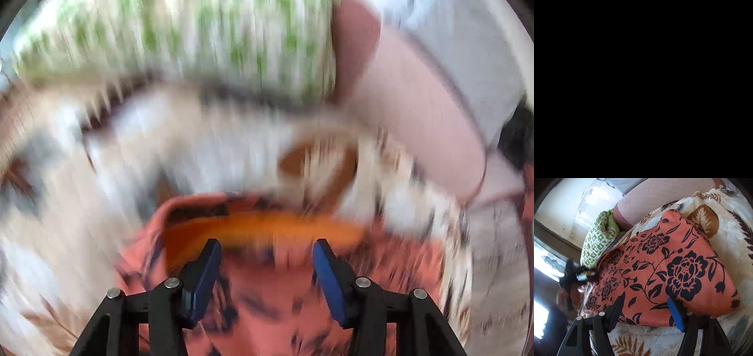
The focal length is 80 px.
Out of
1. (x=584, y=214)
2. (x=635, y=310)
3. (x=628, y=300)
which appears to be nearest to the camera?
(x=635, y=310)

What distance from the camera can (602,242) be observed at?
0.436 meters

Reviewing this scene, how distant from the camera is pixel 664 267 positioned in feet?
0.462

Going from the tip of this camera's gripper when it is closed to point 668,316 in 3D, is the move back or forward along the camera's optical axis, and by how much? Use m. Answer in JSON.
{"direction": "back", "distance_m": 0.031}

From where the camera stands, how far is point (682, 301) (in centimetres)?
10.0

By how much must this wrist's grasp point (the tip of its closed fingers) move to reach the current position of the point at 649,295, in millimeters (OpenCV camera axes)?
(7, -1, 7)

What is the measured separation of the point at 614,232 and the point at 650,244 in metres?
0.340

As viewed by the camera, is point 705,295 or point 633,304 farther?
point 633,304

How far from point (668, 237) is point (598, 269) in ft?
1.052

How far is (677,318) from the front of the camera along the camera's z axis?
0.074 meters

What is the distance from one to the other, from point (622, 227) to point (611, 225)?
7.6cm

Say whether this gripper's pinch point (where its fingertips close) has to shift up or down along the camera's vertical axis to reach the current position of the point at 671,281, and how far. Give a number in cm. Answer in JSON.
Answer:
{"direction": "up", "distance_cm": 2.7}

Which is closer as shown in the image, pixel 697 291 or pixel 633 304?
pixel 697 291

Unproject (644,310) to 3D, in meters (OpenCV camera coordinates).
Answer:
(0.000, 0.056, 0.124)

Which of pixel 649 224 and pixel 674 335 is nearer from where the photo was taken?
pixel 674 335

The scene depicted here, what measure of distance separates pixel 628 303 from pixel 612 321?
81mm

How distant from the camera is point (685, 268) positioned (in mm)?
113

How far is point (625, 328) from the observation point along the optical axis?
0.161 metres

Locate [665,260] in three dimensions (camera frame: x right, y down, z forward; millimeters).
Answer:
(36, -25, 146)

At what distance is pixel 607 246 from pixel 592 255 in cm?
14.4

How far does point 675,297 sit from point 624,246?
259 mm

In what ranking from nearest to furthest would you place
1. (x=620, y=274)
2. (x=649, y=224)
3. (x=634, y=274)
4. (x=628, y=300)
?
(x=628, y=300)
(x=634, y=274)
(x=620, y=274)
(x=649, y=224)

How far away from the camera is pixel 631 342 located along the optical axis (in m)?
0.132

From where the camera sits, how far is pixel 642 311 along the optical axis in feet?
0.413

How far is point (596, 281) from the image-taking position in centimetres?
33.9

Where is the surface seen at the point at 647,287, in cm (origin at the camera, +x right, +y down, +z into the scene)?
(0.5, 2.3, 14.6)

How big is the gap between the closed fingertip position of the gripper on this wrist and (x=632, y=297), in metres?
0.036
